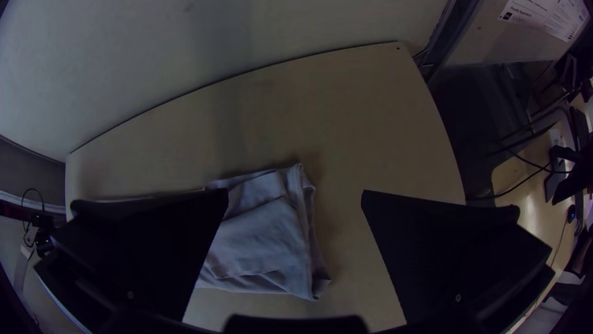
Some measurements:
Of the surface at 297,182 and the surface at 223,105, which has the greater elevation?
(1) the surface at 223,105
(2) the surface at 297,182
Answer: (2) the surface at 297,182
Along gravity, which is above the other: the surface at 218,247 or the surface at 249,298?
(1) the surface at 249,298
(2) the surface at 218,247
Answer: (2) the surface at 218,247
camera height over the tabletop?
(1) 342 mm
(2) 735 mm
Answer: (1) 342 mm
